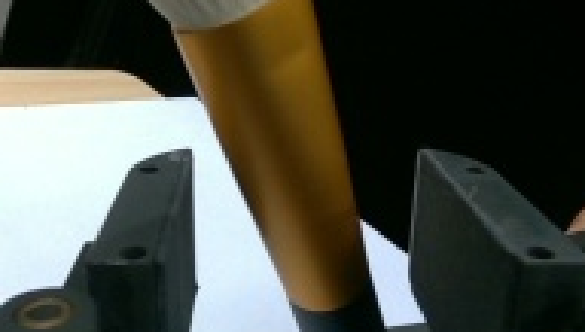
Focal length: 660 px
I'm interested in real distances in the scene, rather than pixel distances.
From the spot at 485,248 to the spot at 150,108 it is 20.4in.
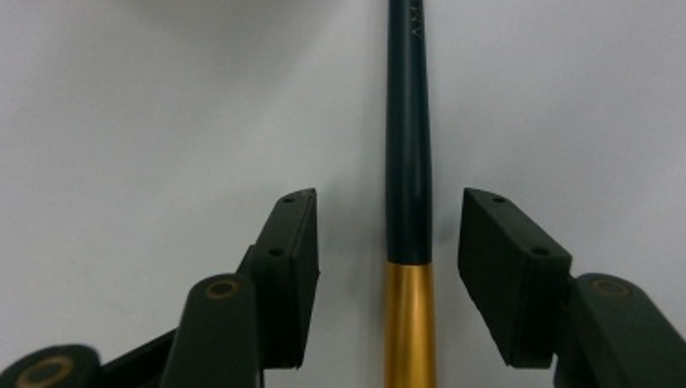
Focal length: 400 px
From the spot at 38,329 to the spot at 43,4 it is 3.7in.
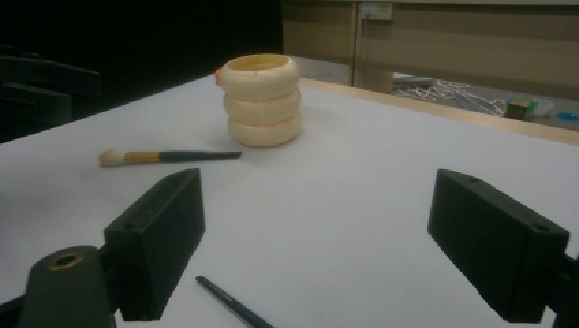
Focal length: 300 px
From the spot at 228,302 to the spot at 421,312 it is 5.2in.
